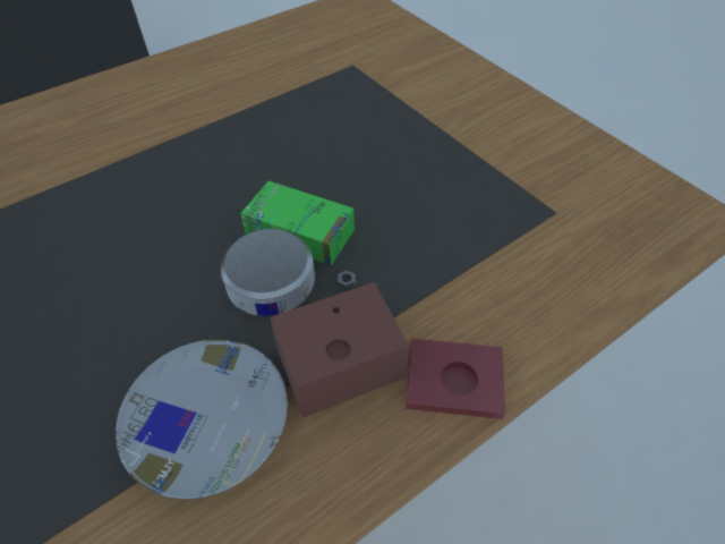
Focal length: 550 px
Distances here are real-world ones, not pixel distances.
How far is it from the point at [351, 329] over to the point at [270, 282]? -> 10cm.
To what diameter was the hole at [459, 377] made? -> 3cm.
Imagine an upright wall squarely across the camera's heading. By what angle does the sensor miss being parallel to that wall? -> 51°.
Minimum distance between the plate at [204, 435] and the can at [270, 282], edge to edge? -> 4cm.
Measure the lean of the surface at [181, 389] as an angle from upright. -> 90°.
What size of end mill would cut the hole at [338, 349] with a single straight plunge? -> 2cm.
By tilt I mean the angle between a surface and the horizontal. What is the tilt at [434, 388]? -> 0°.
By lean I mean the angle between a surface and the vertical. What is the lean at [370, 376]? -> 0°.
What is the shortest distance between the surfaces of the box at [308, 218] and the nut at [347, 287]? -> 2cm.
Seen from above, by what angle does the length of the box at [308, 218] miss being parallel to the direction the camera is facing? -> 65°.
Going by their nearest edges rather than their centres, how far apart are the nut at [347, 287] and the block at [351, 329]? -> 4cm.
